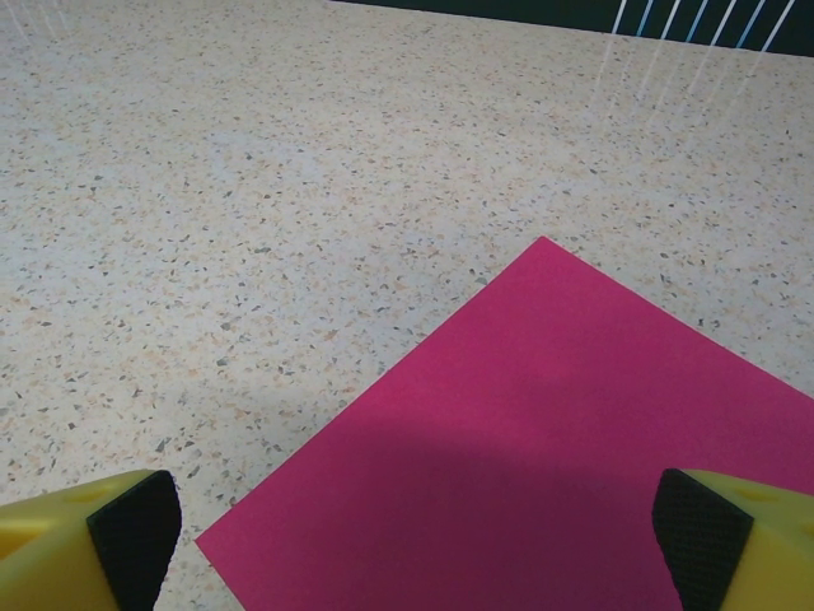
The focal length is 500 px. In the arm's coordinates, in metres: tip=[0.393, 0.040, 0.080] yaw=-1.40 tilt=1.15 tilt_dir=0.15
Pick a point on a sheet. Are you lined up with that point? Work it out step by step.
Sheet: at (547, 446)
Going straight down, the gripper lands at: (406, 580)
Error right in the picture ≈ 0.051 m
Error up in the picture ≈ 0.043 m
Picture right, in the arm's axes = (cos(yaw), sin(yaw)) = (cos(-1.40), sin(-1.40)) = (0.170, -0.985)
Picture up, in the arm's axes = (-sin(yaw), cos(yaw)) = (0.985, 0.170)
Move = error right × picture right + error up × picture up = 0.051 × (0.170, -0.985) + 0.043 × (0.985, 0.170) = (0.051, -0.043) m
New position = tip + move = (0.393, 0.040) + (0.051, -0.043) = (0.444, -0.003) m
Distance to move = √(0.051² + (-0.043)²) = 0.067 m
Lined up (within 0.02 m)? 0.067 ≥ 0.02, so no
